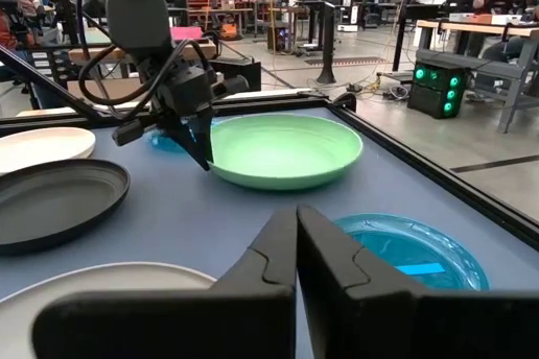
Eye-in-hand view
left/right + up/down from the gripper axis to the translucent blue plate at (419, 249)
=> right 6.1 inches and down 5.7 inches
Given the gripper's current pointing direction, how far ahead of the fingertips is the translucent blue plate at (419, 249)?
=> 7.9 inches
